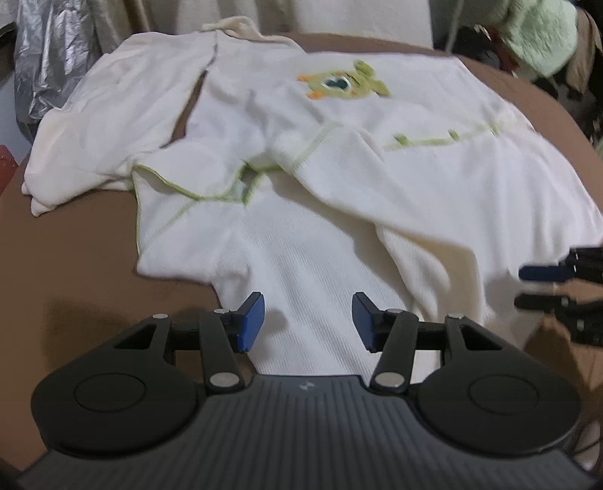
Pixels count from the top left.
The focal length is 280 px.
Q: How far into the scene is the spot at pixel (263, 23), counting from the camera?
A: 25.9 inches
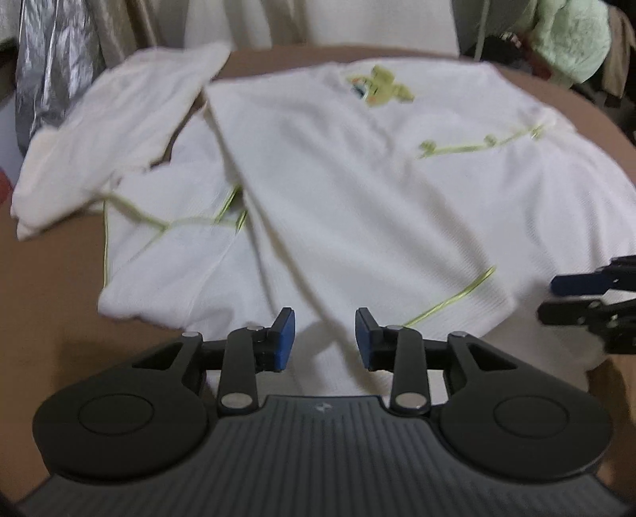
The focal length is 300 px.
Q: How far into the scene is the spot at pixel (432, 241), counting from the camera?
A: 9.5 inches
